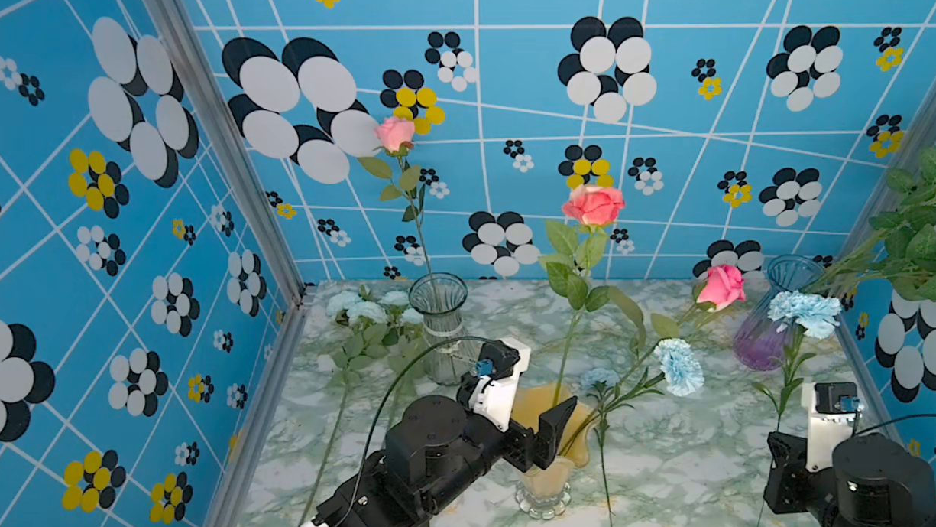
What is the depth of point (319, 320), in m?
1.18
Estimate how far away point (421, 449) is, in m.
0.48
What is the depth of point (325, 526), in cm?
49.7
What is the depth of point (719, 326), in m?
1.17
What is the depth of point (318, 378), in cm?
107.6
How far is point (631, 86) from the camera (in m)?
0.93
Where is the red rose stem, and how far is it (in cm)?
(588, 209), 73.7 cm
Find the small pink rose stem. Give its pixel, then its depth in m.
(720, 288), 0.630 m
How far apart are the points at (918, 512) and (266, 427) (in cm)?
98.9
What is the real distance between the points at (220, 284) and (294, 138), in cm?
29.1
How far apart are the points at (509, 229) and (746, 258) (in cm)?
51.2
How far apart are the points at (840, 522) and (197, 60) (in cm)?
105.5
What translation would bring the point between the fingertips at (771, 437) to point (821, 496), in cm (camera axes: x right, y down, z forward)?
-0.5, 3.6, -12.7
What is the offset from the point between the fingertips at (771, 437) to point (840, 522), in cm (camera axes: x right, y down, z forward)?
-0.2, 5.2, -15.5
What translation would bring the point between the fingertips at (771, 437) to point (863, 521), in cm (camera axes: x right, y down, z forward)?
-0.7, 3.6, -20.0
